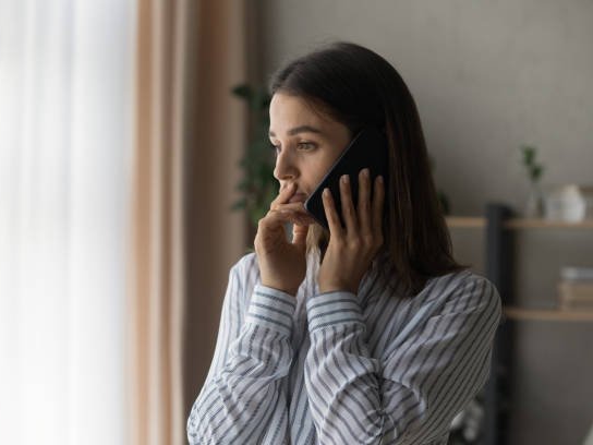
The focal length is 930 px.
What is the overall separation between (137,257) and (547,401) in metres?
1.57

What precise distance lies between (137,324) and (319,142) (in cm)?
173

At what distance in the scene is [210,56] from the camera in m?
3.36

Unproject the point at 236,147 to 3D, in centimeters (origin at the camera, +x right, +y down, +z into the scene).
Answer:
(-22, -27, 333)

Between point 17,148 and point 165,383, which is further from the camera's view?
point 165,383

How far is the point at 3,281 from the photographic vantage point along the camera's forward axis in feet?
7.25

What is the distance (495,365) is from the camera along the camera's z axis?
315 centimetres

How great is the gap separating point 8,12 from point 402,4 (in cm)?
167

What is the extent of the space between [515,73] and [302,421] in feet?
8.00

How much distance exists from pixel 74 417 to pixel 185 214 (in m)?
0.80

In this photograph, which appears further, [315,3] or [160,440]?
[315,3]

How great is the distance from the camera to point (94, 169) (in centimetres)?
263

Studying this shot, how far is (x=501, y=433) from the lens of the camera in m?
3.30

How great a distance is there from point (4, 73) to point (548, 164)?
6.44ft

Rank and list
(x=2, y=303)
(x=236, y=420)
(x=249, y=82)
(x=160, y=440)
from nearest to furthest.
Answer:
(x=236, y=420) → (x=2, y=303) → (x=160, y=440) → (x=249, y=82)

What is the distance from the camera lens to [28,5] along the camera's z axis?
2.31m

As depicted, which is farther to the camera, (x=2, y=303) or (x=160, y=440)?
(x=160, y=440)

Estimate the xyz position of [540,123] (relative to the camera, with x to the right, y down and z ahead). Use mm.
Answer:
(872, -353, 3359)

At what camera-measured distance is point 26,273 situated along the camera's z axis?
7.59 feet

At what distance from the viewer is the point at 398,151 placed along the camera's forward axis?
126 centimetres

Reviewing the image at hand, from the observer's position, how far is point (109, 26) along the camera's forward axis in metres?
2.71

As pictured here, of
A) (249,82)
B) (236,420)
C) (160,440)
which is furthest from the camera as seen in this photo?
(249,82)

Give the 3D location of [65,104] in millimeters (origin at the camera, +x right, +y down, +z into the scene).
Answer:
(-605, -311, 2444)
